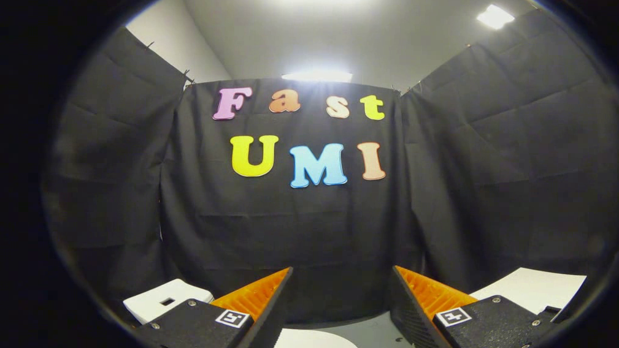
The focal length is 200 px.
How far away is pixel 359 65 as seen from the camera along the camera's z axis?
2798mm

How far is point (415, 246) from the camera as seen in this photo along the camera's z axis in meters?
1.034

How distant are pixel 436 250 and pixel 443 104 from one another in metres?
0.989

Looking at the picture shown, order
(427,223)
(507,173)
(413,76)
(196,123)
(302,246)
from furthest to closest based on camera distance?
(413,76) → (196,123) → (302,246) → (427,223) → (507,173)

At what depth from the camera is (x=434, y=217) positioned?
0.882 metres

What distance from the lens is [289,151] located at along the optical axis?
1364 mm

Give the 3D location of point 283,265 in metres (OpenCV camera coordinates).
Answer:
(-0.181, 0.620, 1.087)

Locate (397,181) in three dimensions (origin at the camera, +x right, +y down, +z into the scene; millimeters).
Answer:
(579, 54, 1233)

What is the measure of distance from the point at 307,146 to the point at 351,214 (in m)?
0.597

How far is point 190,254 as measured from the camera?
1054 mm

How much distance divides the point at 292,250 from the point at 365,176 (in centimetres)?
71.8

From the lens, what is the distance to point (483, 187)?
62.2 cm

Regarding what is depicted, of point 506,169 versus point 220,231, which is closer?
point 506,169

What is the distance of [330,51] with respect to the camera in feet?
8.394

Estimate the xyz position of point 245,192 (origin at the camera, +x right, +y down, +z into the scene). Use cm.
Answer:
(-41.8, 13.0, 124.8)

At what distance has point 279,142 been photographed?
1391 mm

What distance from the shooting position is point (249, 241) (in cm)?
113.7

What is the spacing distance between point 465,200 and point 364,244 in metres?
0.680

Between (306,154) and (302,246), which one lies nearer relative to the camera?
(302,246)

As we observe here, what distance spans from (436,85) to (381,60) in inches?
80.55

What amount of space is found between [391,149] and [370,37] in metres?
2.147

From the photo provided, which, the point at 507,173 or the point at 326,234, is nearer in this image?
the point at 507,173

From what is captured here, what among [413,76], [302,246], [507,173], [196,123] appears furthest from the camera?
[413,76]
